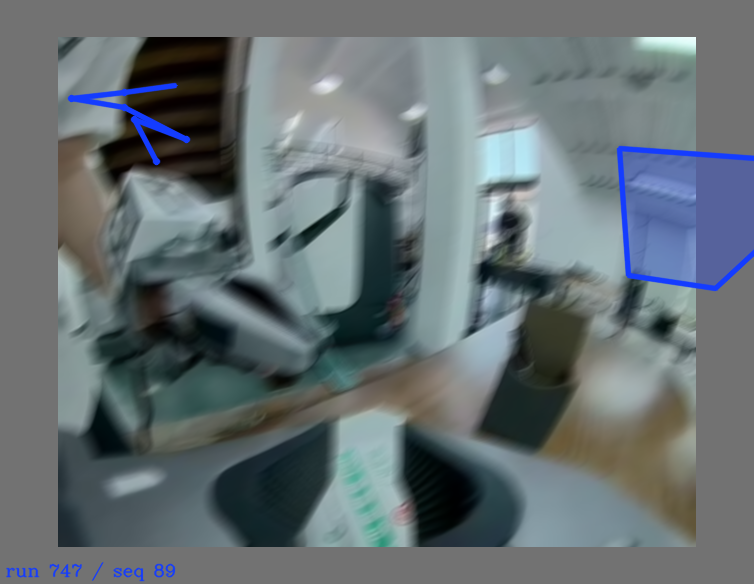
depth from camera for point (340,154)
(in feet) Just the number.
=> 19.9
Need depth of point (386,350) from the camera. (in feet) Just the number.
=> 4.1
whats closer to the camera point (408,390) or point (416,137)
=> point (408,390)
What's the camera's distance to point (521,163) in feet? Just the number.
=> 15.1
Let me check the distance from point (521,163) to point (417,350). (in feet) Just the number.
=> 21.0
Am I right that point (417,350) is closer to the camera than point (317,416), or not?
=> No.
